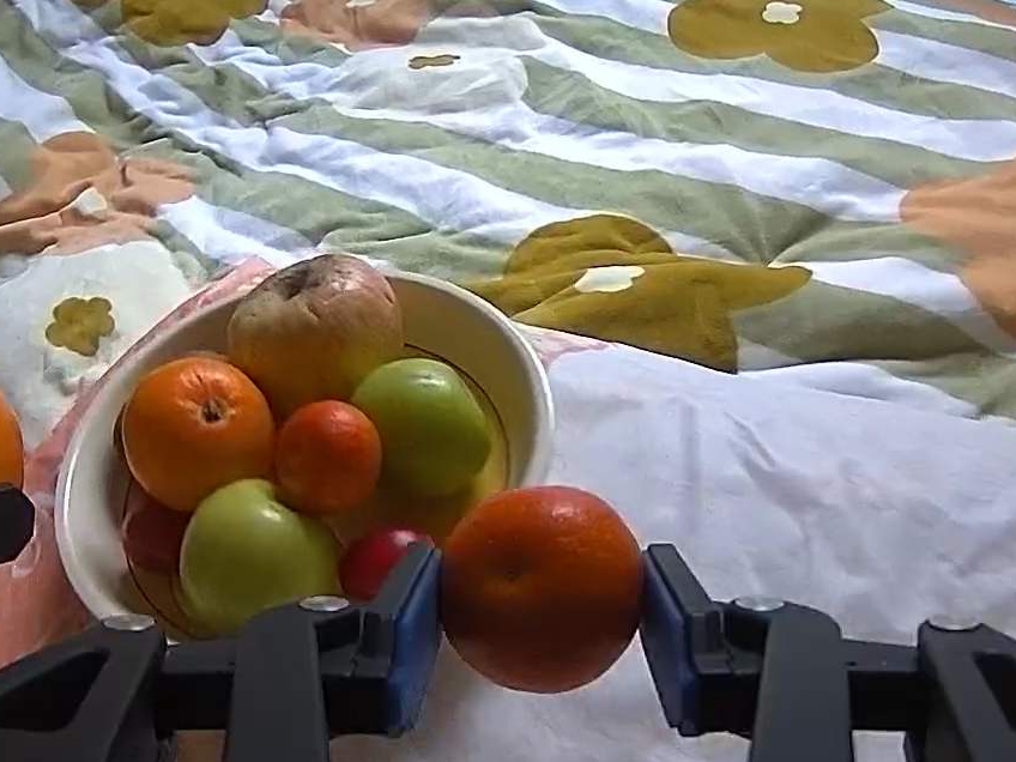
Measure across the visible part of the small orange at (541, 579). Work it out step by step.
Physical size ≈ 3.1 cm
Edge pixels: (541, 488), (541, 691)
Size in the image = 691 - 488 = 203 px
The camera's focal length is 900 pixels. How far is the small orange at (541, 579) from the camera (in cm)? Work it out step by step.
Depth = focal length × physical size / size in the image = 900 × 3.1 / 203 = 13.7 cm
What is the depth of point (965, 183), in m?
0.770
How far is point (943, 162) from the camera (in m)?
0.798
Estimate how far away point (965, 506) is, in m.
0.309
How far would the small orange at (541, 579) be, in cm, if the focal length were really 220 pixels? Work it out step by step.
Depth = focal length × physical size / size in the image = 220 × 3.1 / 203 = 3.4 cm
